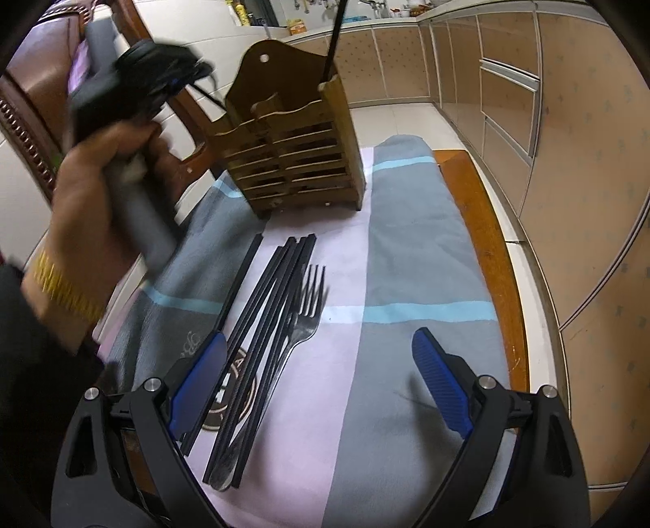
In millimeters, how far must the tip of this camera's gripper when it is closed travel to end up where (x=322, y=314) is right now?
63

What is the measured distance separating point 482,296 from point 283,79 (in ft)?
0.902

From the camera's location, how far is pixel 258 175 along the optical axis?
10.08 inches

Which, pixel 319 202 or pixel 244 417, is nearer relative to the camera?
pixel 244 417

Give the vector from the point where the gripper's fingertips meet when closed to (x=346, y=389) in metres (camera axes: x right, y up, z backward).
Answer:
(0.014, -0.042, -0.013)

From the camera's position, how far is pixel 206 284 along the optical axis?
0.860 feet

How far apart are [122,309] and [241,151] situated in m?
0.232

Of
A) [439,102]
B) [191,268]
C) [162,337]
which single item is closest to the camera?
[162,337]

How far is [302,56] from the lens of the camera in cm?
18.7

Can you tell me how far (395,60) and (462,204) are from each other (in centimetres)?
199.5

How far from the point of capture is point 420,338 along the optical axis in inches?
4.31

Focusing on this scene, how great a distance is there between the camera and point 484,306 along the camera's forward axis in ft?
0.472

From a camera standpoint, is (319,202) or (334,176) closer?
(334,176)

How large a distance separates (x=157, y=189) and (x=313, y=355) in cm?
15.4

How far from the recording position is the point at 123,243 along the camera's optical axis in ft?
0.376

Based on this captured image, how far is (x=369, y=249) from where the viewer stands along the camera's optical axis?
0.218 m

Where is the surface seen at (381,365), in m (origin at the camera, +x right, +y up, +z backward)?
(0.037, -0.064, -0.145)

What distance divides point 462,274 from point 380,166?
19.0cm

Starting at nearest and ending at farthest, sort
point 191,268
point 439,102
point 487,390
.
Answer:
point 487,390
point 191,268
point 439,102

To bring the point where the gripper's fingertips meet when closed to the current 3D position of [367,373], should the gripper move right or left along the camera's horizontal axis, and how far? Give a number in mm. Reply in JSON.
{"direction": "right", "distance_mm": 27}

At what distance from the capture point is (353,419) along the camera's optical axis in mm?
126

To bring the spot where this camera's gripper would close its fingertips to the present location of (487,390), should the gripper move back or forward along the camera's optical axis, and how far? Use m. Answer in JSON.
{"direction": "back", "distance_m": 0.067}

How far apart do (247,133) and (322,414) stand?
243 millimetres

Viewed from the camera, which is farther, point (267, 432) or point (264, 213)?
point (264, 213)

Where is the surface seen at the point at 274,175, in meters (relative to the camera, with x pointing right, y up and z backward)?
(-0.050, 0.094, -0.250)

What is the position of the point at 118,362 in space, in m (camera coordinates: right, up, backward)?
(-0.217, -0.105, -0.185)

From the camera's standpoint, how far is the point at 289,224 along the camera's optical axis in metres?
0.285
